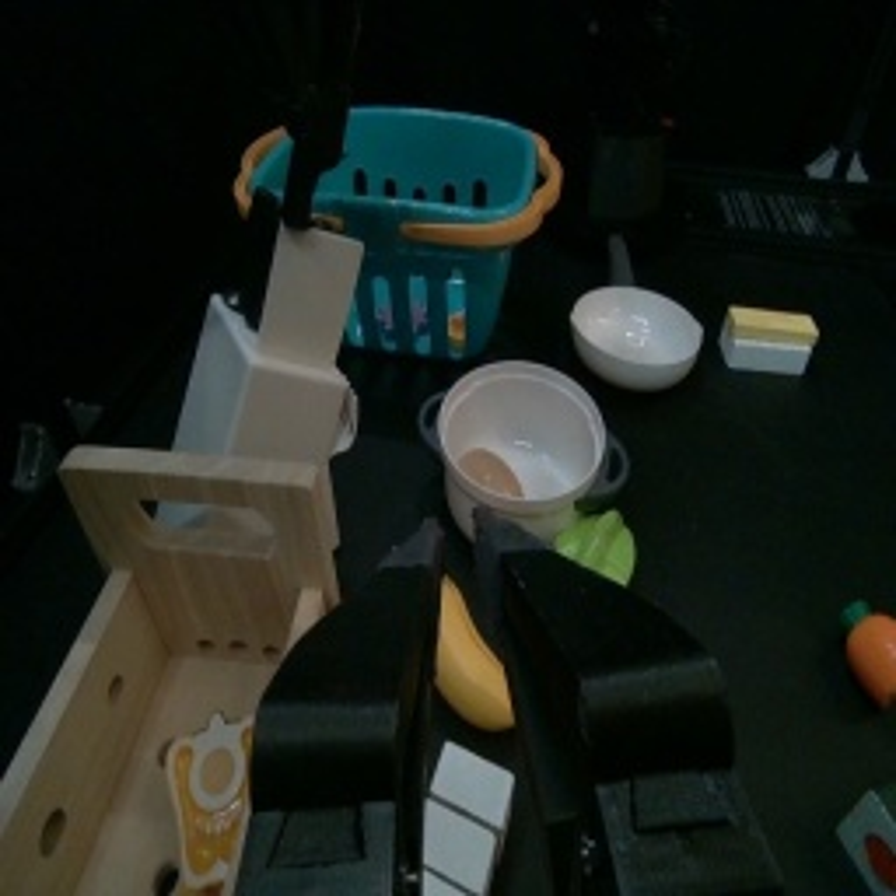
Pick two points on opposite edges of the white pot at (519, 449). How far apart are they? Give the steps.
Actual span ≈ 11.2 cm
Edge pixels: (442, 453), (607, 453)
Span in pixels = 607 - 442 = 165 px
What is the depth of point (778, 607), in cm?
36.0
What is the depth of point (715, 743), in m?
0.071
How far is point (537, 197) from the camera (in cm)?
43.2
